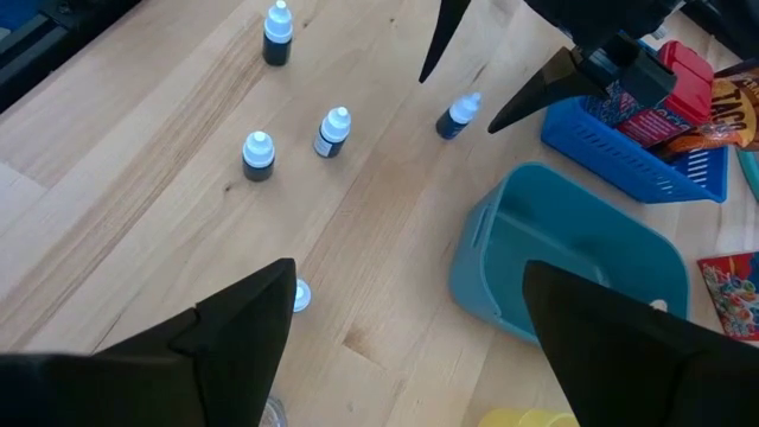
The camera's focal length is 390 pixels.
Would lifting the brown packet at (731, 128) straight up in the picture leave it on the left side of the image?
No.
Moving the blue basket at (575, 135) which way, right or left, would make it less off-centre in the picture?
Left.
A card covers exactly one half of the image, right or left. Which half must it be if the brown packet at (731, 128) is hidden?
Right.
